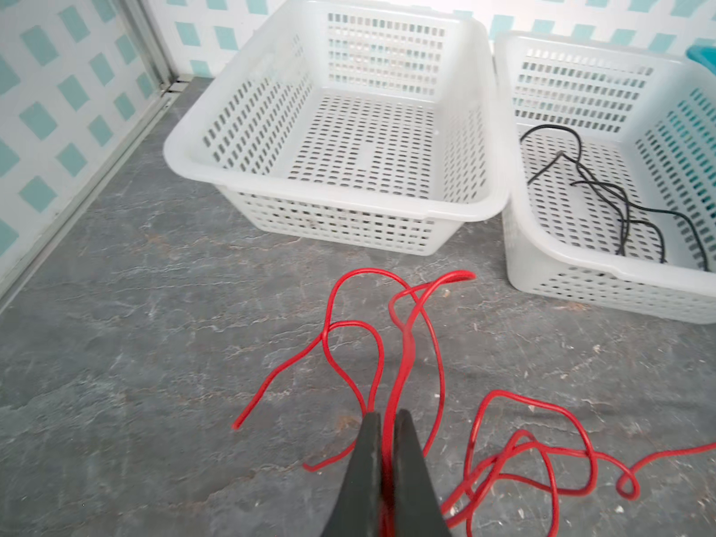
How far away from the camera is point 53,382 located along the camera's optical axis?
0.815ft

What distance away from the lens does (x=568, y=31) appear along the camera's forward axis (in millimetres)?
409

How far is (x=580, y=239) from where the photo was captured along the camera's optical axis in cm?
31.7

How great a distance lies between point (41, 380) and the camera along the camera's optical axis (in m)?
0.249

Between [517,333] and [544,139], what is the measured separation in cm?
30.3

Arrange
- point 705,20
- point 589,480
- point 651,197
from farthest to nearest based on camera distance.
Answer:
point 705,20
point 651,197
point 589,480

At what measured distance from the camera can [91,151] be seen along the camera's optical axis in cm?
42.8

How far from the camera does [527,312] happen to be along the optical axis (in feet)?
0.905

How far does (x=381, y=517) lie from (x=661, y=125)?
546 millimetres

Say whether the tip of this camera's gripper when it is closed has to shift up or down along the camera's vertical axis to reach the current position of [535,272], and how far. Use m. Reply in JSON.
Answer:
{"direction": "up", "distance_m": 0.045}

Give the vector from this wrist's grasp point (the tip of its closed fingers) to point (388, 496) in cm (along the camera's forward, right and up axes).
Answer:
(-2.5, -0.1, -0.2)

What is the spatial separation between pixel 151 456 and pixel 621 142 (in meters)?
0.632

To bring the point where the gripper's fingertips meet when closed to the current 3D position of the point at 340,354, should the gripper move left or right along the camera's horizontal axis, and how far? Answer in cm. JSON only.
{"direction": "left", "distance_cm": 2.2}

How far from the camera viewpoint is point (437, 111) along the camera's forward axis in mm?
437

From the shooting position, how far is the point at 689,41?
396 mm

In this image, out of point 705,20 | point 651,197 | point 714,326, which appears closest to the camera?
point 714,326

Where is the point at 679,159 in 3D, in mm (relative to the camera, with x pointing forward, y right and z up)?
(331, 392, 125)

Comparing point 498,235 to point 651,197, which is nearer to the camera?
point 498,235

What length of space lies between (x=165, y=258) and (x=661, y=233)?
543 millimetres

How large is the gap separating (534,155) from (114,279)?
1.644ft

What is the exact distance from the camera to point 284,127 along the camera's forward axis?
0.374 m

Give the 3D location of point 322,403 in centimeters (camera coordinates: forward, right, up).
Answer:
(23.7, -2.6, -9.7)

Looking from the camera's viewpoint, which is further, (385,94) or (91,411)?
(385,94)

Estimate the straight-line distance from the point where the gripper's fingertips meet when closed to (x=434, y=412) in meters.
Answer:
0.157

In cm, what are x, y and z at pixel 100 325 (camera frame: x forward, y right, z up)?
(27.2, -21.4, -4.4)

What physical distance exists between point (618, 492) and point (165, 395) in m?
0.337

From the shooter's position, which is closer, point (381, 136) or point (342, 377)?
point (342, 377)
